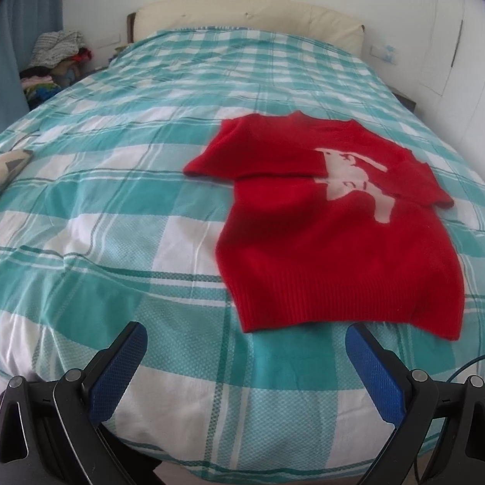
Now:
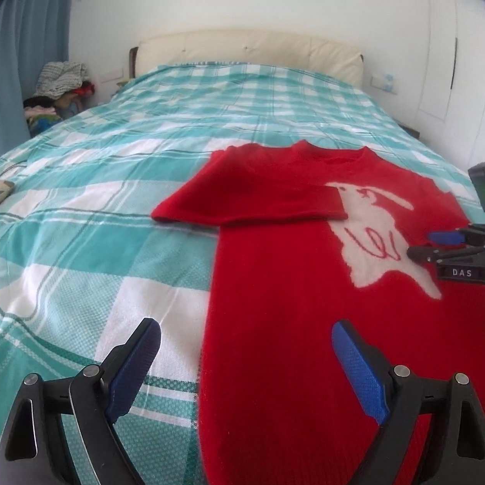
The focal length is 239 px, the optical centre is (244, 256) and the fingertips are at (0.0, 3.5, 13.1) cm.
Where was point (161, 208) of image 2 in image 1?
[189, 166]
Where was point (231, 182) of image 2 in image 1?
[242, 147]
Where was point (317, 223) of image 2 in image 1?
[305, 178]
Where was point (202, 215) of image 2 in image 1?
[221, 172]
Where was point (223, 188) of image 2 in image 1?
[236, 151]
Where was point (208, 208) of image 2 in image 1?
[225, 167]
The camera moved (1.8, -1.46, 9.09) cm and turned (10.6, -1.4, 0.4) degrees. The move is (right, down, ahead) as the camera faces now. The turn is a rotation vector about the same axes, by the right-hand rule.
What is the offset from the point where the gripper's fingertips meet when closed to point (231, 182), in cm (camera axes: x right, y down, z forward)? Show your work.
In image 1: (242, 147)
Lens distortion: small
Without the rotation = (242, 147) rotated by (-10.6, 1.4, -0.4) degrees = (247, 197)
Shift in x = 247 - 231 = 16 px
Pixels from centre = 247 - 244 = 3 px
Depth = (focal length × move right - pixels from centre × move ahead) / shift = (239 × 1.8 - 3 × 9.09) / 16 = (430.2 - 27.27) / 16 = 402.93 / 16 = 25.2 cm
Right of the camera ≈ -1.5 cm
Down from the camera ≈ -8.0 cm
Offset = (right, down, depth) - fingertips = (-1.5, -8.0, 25.2) - (0.0, 3.5, 13.1) = (-1.5, -11.5, 12.1) cm
Would closing now pinch that exact spot? no
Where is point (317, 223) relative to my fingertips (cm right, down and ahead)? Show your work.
In image 1: (305, 178)
Lens distortion: small
Without the rotation = (305, 178) rotated by (-10.6, 1.4, -0.4) degrees = (308, 224)
Shift in x = 308 - 317 = -9 px, too small to triangulate
Depth by eye ≈ 24.6 cm
Right of the camera ≈ 7.8 cm
Down from the camera ≈ -3.5 cm
Offset = (right, down, depth) - fingertips = (7.8, -3.5, 24.6) - (0.0, 3.5, 13.1) = (7.8, -7.0, 11.5) cm
Would closing now pinch that exact spot? no
